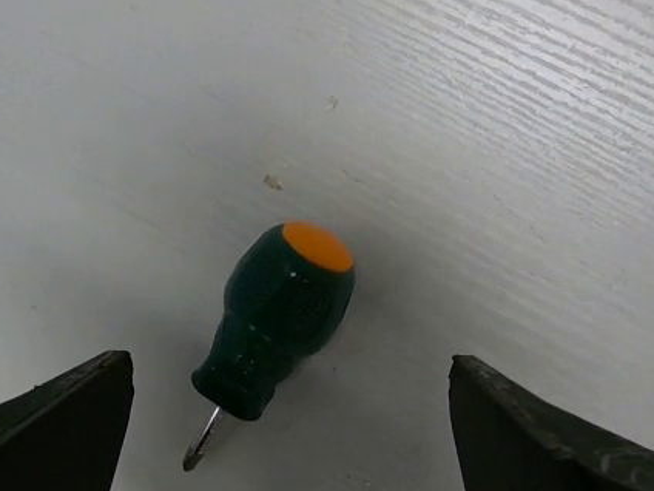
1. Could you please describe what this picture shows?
A short screwdriver with a dark green handle and an orange end lies on a pale, wood-grained surface, with dark gripper parts at the lower left and right.
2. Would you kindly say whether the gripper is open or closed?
The gripper is open.
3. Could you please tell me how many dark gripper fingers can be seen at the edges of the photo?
There are two dark gripper fingers in view.
4. Taking depth into account, what's the distance between the point at x=343, y=243 and the orange cap at pixel x=318, y=246?
2.2cm
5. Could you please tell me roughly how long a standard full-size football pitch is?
A standard full-size football pitch is roughly 105 metres long.
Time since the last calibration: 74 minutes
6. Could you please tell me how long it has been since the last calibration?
It has been 74 minutes since the last calibration.
